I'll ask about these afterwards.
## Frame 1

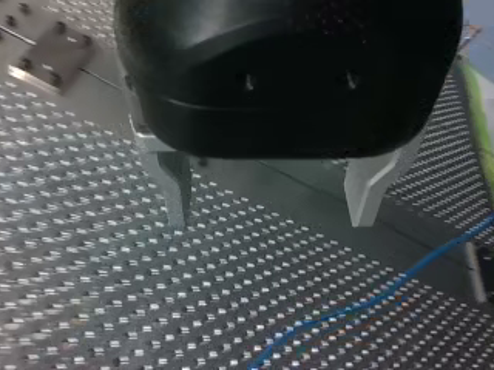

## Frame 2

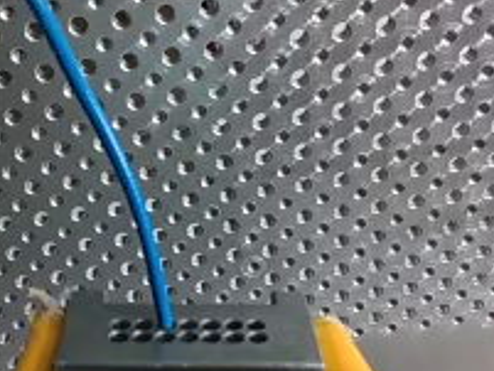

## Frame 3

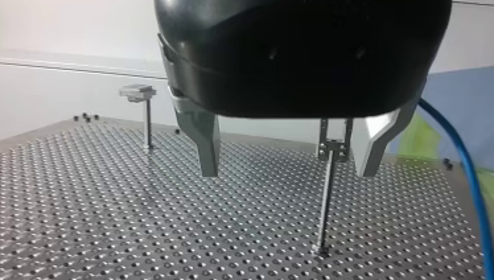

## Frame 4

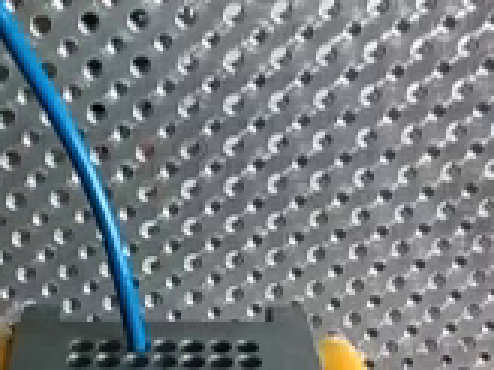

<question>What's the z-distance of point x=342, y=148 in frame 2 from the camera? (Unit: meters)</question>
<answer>0.387m</answer>
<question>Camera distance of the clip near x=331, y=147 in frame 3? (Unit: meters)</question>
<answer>0.393m</answer>
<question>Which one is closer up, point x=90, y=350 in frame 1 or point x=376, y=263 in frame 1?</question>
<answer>Point x=90, y=350 in frame 1</answer>
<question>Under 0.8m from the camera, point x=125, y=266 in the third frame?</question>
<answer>Yes</answer>
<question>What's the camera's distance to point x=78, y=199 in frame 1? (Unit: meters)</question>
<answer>0.407m</answer>
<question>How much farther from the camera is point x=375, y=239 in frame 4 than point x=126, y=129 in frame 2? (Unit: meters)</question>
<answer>0.077m</answer>
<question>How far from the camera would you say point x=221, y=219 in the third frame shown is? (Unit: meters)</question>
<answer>0.482m</answer>
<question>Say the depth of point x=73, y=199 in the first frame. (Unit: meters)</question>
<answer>0.405m</answer>
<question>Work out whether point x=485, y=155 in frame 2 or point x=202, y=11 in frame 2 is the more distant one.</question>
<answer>Point x=485, y=155 in frame 2</answer>
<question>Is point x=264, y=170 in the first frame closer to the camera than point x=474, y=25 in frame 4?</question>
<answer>No</answer>
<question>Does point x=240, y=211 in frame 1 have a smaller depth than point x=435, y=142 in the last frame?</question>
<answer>No</answer>
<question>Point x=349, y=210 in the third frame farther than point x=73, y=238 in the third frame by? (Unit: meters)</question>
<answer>0.093m</answer>
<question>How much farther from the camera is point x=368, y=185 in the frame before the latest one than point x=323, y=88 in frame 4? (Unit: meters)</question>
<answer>0.206m</answer>
